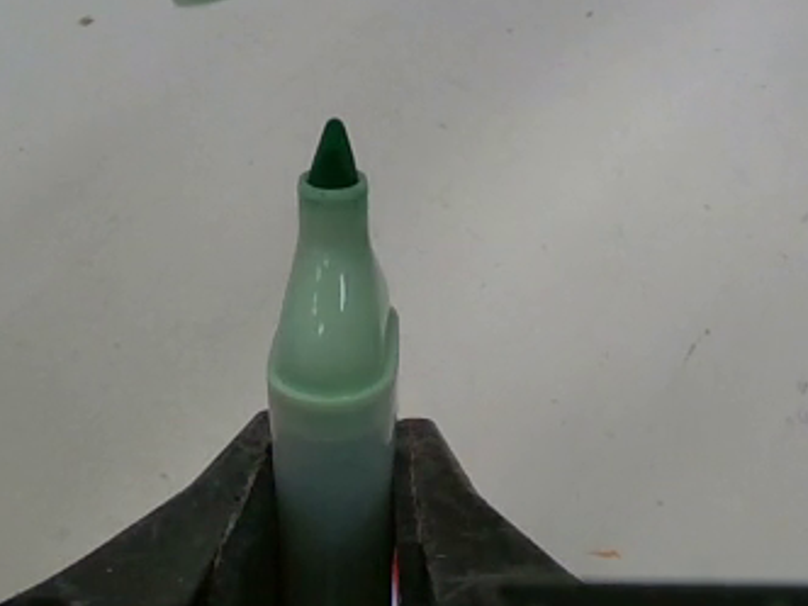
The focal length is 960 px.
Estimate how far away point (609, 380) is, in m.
0.409
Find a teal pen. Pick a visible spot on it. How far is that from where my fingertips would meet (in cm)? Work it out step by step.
Where the fingertips would meet: pixel (346, 438), depth ≈ 14.9 cm
Teal pen: pixel (337, 339), depth ≈ 9.9 cm
Ahead = object depth - fingertip depth = 9.9 - 14.9 = -5.0 cm
Right of the fingertips ≈ 0.1 cm
Down from the fingertips ≈ -1.6 cm
Straight-line distance = √(ahead² + right² + down²) = √((-5.0)² + 0.1² + (-1.6)²) = 5.3 cm
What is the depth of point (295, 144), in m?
0.445
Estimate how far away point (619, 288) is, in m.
0.434
